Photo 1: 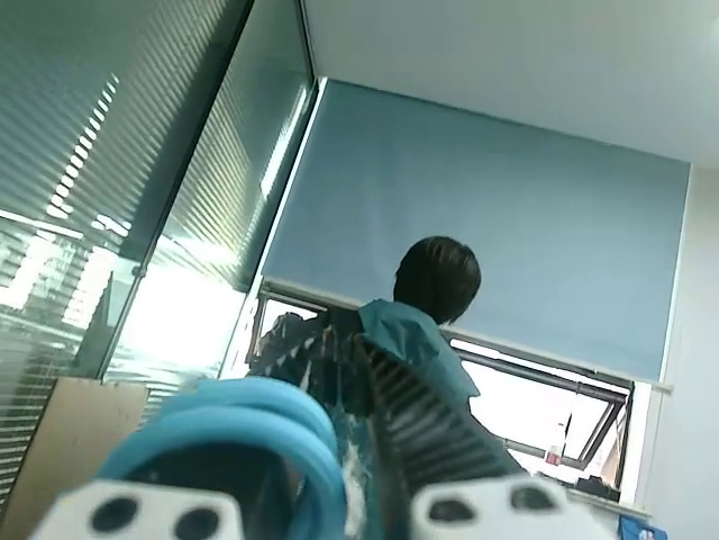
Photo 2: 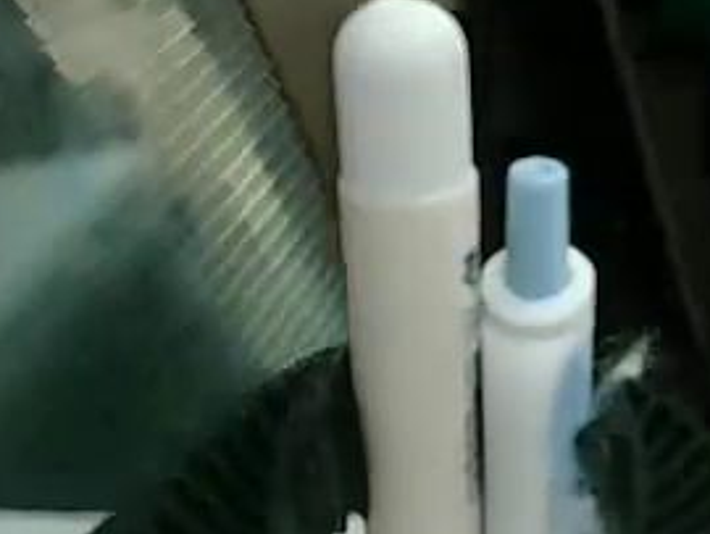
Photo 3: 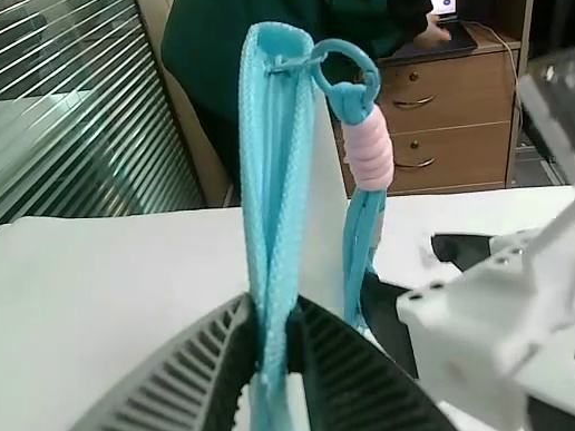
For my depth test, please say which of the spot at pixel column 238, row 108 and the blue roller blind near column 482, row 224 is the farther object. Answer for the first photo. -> The blue roller blind near column 482, row 224.
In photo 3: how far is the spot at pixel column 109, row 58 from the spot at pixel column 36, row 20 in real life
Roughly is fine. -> 0.2 m.
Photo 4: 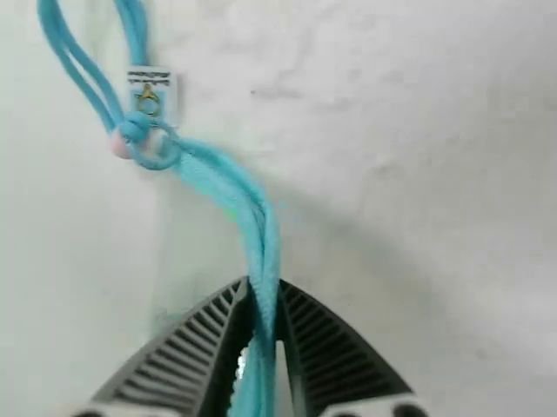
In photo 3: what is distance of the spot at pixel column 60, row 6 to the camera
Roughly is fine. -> 0.9 m.
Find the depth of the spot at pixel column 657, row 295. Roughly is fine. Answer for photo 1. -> 2.1 m.
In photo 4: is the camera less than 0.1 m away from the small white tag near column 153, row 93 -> No.
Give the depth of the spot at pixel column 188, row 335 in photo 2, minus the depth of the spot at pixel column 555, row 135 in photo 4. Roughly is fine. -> 1.0 m.
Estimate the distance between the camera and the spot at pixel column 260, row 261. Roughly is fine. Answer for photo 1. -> 2.1 m.
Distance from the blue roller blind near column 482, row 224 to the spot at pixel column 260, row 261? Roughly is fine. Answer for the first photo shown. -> 1.0 m.
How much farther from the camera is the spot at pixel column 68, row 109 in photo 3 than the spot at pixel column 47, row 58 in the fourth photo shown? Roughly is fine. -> 0.6 m.
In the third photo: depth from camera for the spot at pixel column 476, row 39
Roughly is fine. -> 1.2 m.
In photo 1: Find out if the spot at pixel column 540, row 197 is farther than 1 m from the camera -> Yes.
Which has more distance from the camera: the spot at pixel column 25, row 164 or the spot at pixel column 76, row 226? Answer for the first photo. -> The spot at pixel column 76, row 226.
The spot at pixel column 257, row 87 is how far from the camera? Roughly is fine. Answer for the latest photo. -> 0.2 m.
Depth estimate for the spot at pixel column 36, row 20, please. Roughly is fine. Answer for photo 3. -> 0.8 m.
